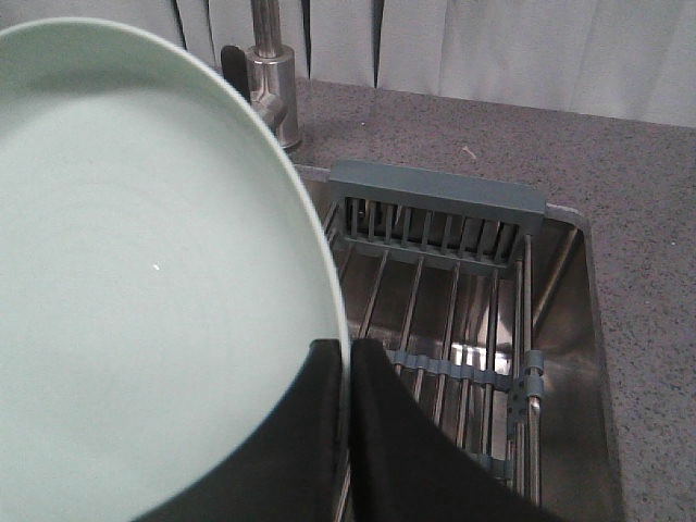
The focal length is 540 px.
<question>Does pixel [442, 193] lie farther from the camera than pixel [191, 315]?
(A) No (B) Yes</question>
<answer>B</answer>
<question>From the camera, how far is pixel [370, 238]?
(A) 25.5 centimetres (B) 53.2 centimetres (C) 12.3 centimetres</question>
<answer>B</answer>
<question>Compute the depth of pixel [72, 451] in camera coordinates.
(A) 15.6 centimetres (B) 26.9 centimetres (C) 46.4 centimetres</question>
<answer>A</answer>
<question>For my depth test, please say which of pixel [264, 20] and pixel [244, 117] is the farther object.
(A) pixel [264, 20] (B) pixel [244, 117]</question>
<answer>A</answer>
